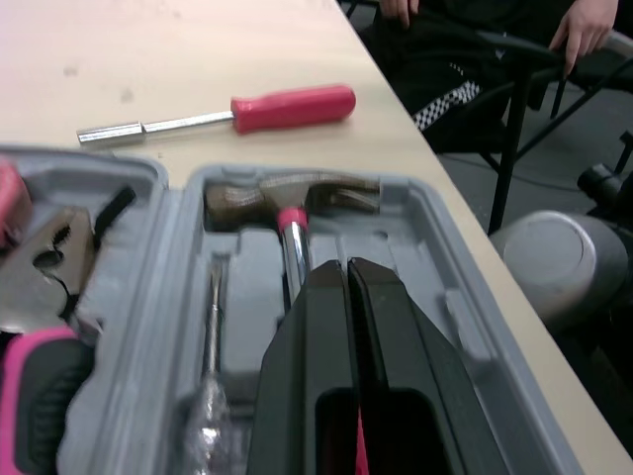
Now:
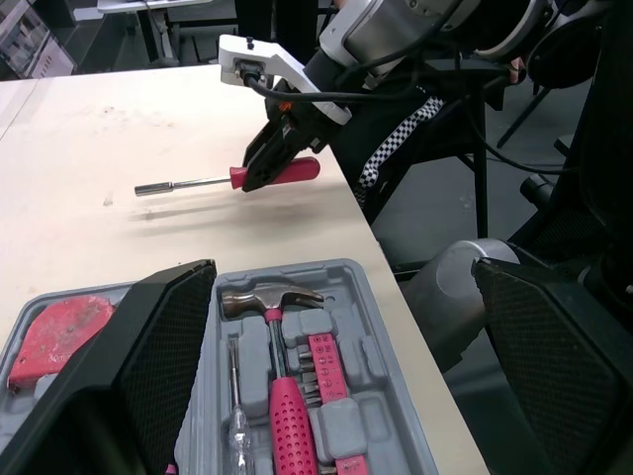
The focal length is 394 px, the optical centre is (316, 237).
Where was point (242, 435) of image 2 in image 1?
[215, 435]
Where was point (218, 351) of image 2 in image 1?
[190, 272]
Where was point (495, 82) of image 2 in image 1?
[542, 74]
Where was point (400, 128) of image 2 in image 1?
[431, 106]
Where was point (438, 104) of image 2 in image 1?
[475, 90]
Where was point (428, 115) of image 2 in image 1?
[463, 99]
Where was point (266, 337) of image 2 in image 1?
[280, 265]
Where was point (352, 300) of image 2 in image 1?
[418, 238]
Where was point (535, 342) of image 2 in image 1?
on the gripper
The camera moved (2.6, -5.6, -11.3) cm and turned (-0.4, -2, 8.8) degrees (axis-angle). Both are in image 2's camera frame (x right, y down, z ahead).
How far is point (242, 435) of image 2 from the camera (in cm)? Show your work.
In image 1: (215, 435)
Lens distortion: small
Without the rotation = (215, 435) rotated by (0.4, 2, -8.8) degrees = (261, 442)
Shift in x = 261 - 242 = 19 px
Pixels from centre = 261 - 316 = -55 px
Depth = (focal length × move right - pixels from centre × move ahead) / shift = (394 × 2.6 - (-55) × (-11.3)) / 19 = (1024.4 - 621.5) / 19 = 402.9 / 19 = 21.2 cm
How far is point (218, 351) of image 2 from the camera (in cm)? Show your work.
In image 1: (190, 272)
Lens distortion: small
Without the rotation = (190, 272) rotated by (0.4, 2, -8.8) degrees = (212, 287)
Shift in y = 287 - 351 = -64 px
Pixels from centre = 287 - 237 = 50 px
Depth = (focal length × move down - pixels from centre × move ahead) / shift = (394 × (-5.6) - 50 × (-11.3)) / (-64) = (-2206.4 - (-565)) / (-64) = -1641.4 / (-64) = 25.6 cm
